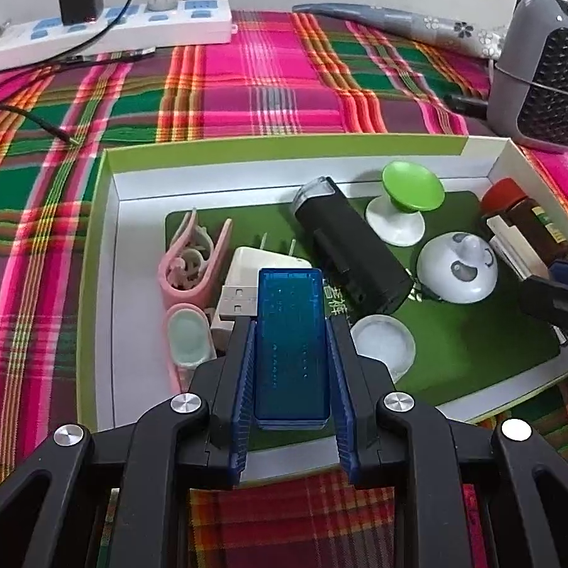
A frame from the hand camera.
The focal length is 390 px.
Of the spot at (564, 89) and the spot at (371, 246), the spot at (371, 246) is lower.
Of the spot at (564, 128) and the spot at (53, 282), the spot at (564, 128) is higher.
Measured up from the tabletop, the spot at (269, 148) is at 3.0 cm.
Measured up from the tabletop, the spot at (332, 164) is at 1.8 cm.
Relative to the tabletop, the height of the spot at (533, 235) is 2.8 cm.
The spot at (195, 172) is 1.9 cm above the tabletop.
